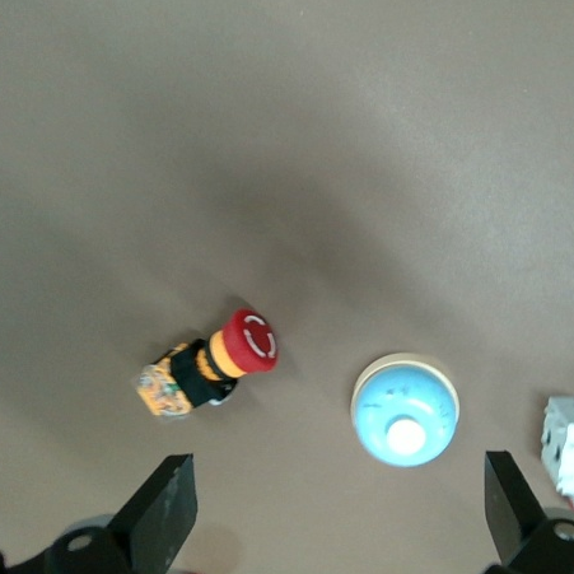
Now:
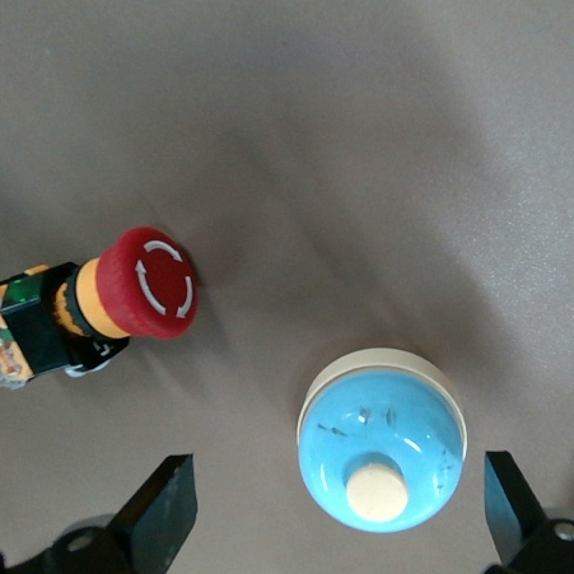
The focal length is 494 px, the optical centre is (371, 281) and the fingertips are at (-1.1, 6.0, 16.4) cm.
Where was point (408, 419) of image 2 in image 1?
[417, 390]
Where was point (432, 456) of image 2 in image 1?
[435, 409]
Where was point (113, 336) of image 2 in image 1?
[236, 376]
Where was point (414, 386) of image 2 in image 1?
[417, 372]
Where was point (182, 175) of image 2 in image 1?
[255, 273]
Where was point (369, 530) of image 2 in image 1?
[407, 463]
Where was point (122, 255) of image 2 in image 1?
[235, 327]
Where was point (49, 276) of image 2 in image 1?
[192, 348]
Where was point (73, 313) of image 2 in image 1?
[212, 367]
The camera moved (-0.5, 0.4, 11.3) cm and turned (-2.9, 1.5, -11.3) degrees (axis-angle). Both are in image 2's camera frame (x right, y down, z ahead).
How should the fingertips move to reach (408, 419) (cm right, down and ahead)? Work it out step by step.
Same point in image 1: (417, 390)
Lens distortion: small
Corrected for the turn = (417, 390) rotated by (2.9, -1.5, 11.3) degrees = (384, 370)
Parallax in y = 370 − 419 = -49 px
Pixels from centre = 370 − 281 = 89 px
Depth = (focal length × move down − pixels from centre × move ahead) / parallax = (494 × 0.4 − 89 × 11.3) / (-49) = (197.6 − 1005.7) / (-49) = -808.1 / (-49) = 16.5 cm
Right of the camera = (x − centre x) × depth / focal length = (408 − 371) × 16.5 / 494 = 1.2 cm
Down from the camera = (y − centre y) × depth / focal length = (419 − 281) × 16.5 / 494 = 4.6 cm
Offset = (right, down, depth) − fingertips = (1.2, 4.6, 16.5) − (-1.1, 6.0, 16.4) = (2.3, -1.4, 0.1) cm
Is that point where the fingertips would close? maybe
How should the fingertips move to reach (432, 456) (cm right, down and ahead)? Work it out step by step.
Same point in image 1: (435, 409)
Lens distortion: small
Corrected for the turn = (435, 409) rotated by (2.9, -1.5, 11.3) degrees = (398, 391)
Parallax in y = 391 − 456 = -65 px
Pixels from centre = 391 − 281 = 110 px
Depth = (focal length × move down − pixels from centre × move ahead) / parallax = (494 × 0.4 − 110 × 11.3) / (-65) = (197.6 − 1243) / (-65) = -1045.4 / (-65) = 16.1 cm
Right of the camera = (x − centre x) × depth / focal length = (432 − 371) × 16.1 / 494 = 2.0 cm
Down from the camera = (y − centre y) × depth / focal length = (456 − 281) × 16.1 / 494 = 5.7 cm
Offset = (right, down, depth) − fingertips = (2.0, 5.7, 16.1) − (-1.1, 6.0, 16.4) = (3.1, -0.3, -0.3) cm
Is that point where the fingertips would close? maybe
